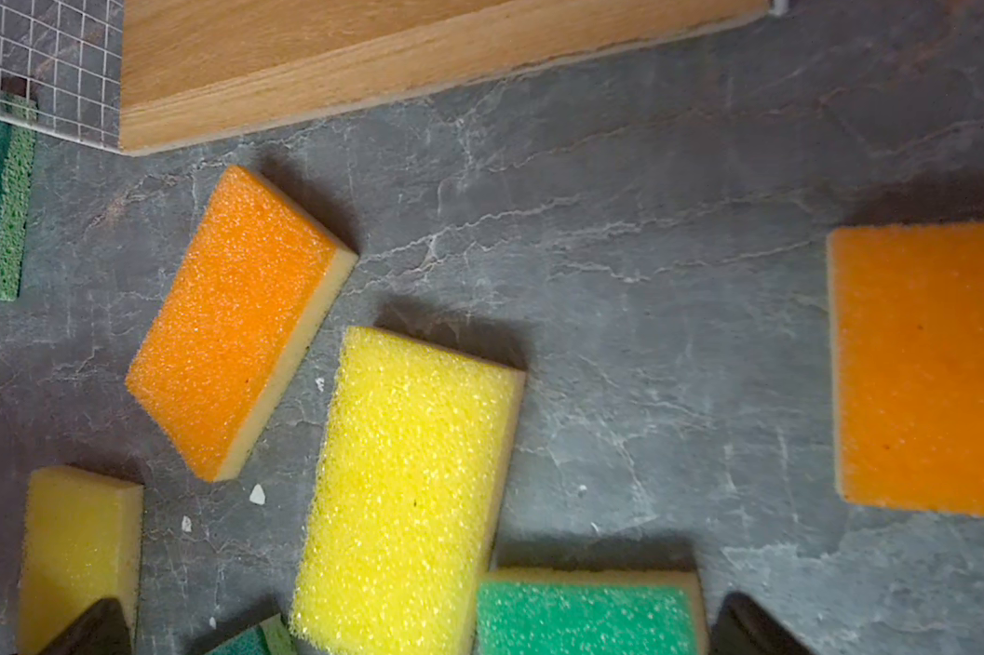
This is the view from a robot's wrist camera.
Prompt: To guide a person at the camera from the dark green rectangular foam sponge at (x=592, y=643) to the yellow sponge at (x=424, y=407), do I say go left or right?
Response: left

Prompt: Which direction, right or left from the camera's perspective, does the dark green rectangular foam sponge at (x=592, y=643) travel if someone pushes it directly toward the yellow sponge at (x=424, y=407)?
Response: left

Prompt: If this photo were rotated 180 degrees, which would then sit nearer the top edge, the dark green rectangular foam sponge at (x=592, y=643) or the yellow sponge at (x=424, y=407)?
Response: the dark green rectangular foam sponge

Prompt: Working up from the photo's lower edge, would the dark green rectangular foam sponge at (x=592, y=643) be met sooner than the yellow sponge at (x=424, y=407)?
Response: yes

